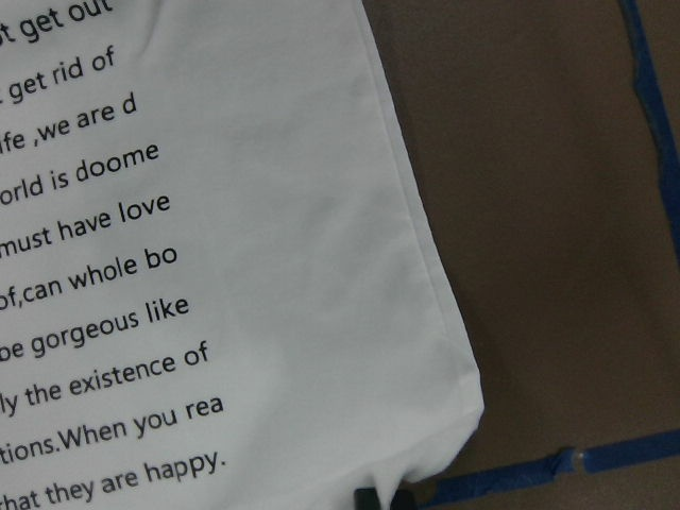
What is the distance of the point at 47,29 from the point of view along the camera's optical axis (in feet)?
0.70

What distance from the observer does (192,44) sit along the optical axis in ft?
0.68

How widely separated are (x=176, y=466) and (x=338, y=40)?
191mm

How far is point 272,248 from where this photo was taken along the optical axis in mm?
205

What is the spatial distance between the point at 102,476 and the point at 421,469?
0.14m

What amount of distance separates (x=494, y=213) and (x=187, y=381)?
5.73 inches

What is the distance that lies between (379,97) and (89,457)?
19.7 cm

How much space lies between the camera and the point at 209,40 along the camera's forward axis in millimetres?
207

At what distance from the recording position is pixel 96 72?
212 millimetres

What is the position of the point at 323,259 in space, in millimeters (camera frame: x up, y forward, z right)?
(-3, 203, -7)

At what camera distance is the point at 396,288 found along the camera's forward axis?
0.20 meters

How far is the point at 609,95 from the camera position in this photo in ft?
0.64

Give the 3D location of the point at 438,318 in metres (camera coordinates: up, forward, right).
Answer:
(-0.026, 0.197, 0.039)

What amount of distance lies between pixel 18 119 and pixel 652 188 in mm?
268

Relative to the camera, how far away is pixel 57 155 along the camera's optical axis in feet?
0.70

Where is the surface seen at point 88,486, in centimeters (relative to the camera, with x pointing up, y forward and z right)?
(-10.1, 21.2, -11.0)

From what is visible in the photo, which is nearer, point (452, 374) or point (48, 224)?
point (452, 374)

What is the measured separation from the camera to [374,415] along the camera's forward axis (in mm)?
198

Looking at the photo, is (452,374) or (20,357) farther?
(20,357)

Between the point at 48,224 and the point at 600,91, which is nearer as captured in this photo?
the point at 600,91
